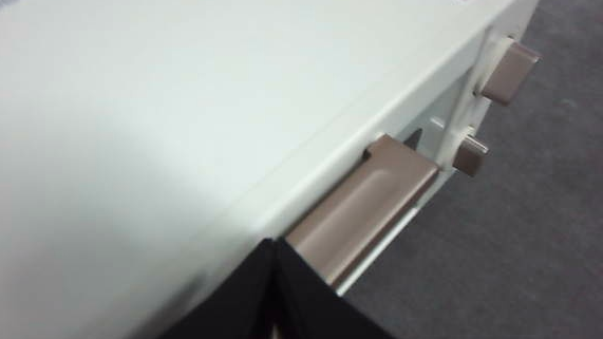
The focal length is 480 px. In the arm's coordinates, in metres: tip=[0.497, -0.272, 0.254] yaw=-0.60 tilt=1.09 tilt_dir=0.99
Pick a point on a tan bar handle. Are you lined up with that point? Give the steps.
Tan bar handle: pixel (336, 236)
Spot straight below the gripper: (281, 314)
Error right in the image ~ 0.020 m
Error up in the image ~ 0.033 m
Image right, in the arm's axes = (cos(yaw), sin(yaw)) = (cos(-0.60), sin(-0.60)) = (0.825, -0.565)
Image up, in the arm's axes = (-sin(yaw), cos(yaw)) = (0.565, 0.825)
Move = error right * image right + error up * image up = 0.020 * (0.825, -0.565) + 0.033 * (0.565, 0.825) = (0.035, 0.016) m
Target = tip + move = (0.497, -0.272) + (0.035, 0.016) = (0.532, -0.256) m
Distance to move = sqrt(0.035**2 + 0.016**2) = 0.038 m
Lined up (within 0.02 m)? 0.038 >= 0.02, so no
